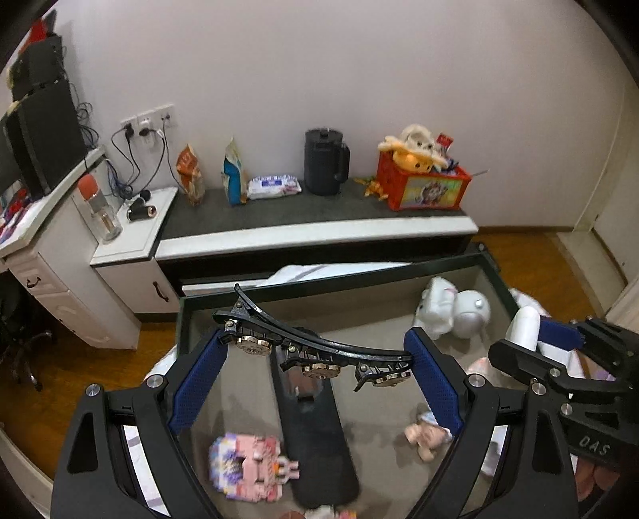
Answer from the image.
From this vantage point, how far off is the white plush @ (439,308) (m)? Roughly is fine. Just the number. 0.17
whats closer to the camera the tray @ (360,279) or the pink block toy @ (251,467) pink block toy
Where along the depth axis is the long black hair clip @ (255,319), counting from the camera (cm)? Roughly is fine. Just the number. 10
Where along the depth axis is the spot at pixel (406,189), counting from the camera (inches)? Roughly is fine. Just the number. 31
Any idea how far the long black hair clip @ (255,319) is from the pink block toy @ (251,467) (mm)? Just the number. 106
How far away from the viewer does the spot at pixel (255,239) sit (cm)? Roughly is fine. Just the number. 73
